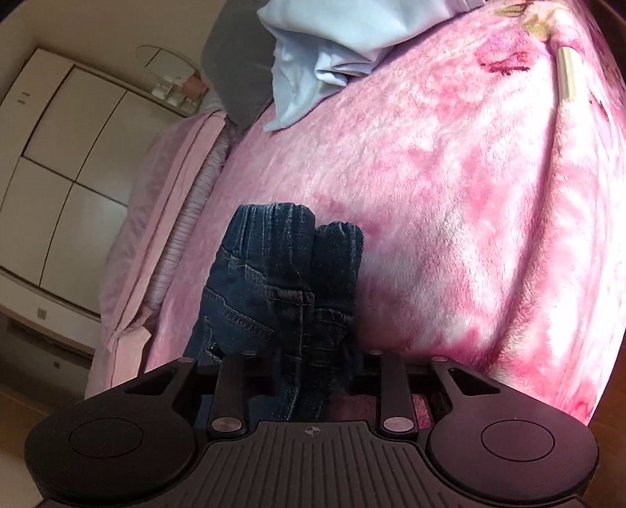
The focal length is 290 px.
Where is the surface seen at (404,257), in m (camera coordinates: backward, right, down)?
(-0.144, 0.046, -0.007)

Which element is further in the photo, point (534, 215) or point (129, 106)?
point (129, 106)

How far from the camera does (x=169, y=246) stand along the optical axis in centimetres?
75.7

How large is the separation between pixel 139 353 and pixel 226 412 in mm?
790

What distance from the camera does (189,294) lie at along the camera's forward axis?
22.17 inches

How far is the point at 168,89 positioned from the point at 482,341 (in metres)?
2.235

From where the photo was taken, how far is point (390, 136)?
19.2cm

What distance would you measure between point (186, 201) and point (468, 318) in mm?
809

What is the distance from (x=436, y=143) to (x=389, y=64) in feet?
0.518

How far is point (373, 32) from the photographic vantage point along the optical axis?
20.0 centimetres

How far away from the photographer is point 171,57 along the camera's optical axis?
1.201 meters

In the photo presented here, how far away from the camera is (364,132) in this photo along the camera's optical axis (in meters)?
0.226

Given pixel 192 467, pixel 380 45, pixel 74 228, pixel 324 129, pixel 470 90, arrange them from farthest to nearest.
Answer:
pixel 74 228 → pixel 324 129 → pixel 380 45 → pixel 470 90 → pixel 192 467

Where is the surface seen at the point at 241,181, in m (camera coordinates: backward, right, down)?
(-0.551, -0.147, -0.182)

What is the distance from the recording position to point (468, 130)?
133mm

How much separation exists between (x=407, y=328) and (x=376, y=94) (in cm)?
22.2

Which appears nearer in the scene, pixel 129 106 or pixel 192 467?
pixel 192 467

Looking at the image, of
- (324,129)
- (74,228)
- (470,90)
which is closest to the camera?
(470,90)

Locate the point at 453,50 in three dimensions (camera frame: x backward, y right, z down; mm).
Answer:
(-162, 111, -176)

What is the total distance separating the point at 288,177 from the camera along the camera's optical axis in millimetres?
337

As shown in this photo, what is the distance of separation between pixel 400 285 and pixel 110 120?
2.455m

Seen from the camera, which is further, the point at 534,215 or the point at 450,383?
the point at 534,215

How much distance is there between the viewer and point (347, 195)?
0.693 feet
